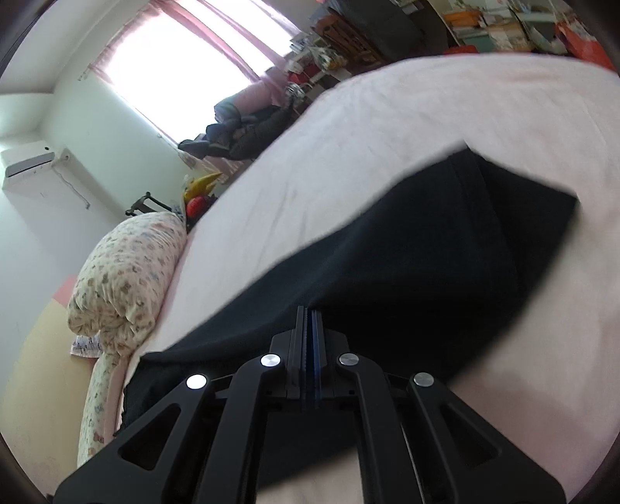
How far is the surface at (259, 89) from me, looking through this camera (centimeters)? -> From the lens, the surface at (259, 89) is about 134.0 centimeters away.
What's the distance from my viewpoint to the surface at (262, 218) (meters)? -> The camera is separated from the surface at (262, 218) by 0.508 meters.
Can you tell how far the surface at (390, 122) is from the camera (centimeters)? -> The distance from the camera to the surface at (390, 122) is 35.7 centimeters.
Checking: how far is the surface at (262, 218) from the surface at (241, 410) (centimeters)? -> distance from the surface at (262, 218) to the surface at (241, 410) is roughly 47.8 centimeters
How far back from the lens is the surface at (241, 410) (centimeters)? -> From the lens, the surface at (241, 410) is about 5.3 centimeters away.
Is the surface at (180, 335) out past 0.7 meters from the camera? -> No
